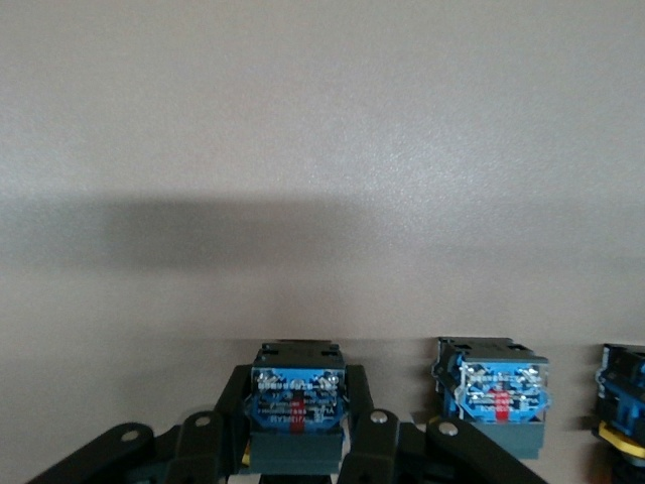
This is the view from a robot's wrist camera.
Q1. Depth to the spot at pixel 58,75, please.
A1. 15.1 cm

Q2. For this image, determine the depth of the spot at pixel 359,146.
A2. 15.8 cm

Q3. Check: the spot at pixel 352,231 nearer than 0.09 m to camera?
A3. no

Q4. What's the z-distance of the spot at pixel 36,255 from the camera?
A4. 15.8 cm

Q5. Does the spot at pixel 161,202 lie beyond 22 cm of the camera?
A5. no

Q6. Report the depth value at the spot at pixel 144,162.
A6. 15.6 cm

